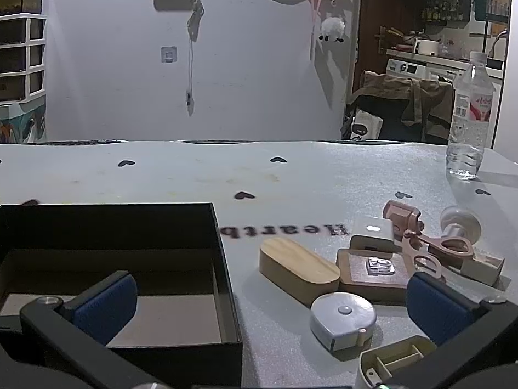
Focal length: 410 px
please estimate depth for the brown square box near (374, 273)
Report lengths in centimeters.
35.4 cm
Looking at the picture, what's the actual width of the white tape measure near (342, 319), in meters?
0.050 m
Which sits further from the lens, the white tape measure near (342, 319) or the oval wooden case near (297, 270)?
the oval wooden case
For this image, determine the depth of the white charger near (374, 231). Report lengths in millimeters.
406 mm
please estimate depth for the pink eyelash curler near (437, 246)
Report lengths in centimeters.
39.8 cm
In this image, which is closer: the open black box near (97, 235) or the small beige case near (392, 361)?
the small beige case
